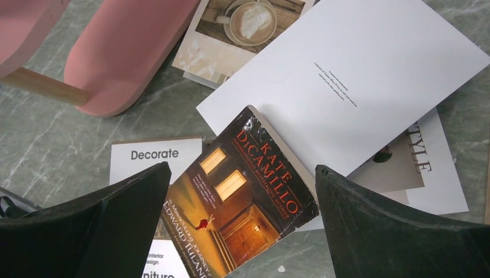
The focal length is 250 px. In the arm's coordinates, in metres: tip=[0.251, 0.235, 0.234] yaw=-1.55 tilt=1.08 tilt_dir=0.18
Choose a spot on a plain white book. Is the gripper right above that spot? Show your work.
Plain white book: pixel (346, 87)
Spot straight below the gripper: (274, 175)
Error right in the picture ≈ 0.077 m
Error up in the picture ≈ 0.096 m
Picture right, in the arm's axes = (cos(yaw), sin(yaw)) = (cos(-1.55), sin(-1.55)) = (0.021, -1.000)
Picture up, in the arm's axes = (-sin(yaw), cos(yaw)) = (1.000, 0.021)
Move = error right × picture right + error up × picture up = 0.077 × (0.021, -1.000) + 0.096 × (1.000, 0.021) = (0.098, -0.075) m
New position = tip + move = (0.251, 0.235) + (0.098, -0.075) = (0.349, 0.160) m
Length of the move = √(0.098² + (-0.075)²) = 0.123 m
Lined up (within 0.02 m)? 0.123 ≥ 0.02, so no
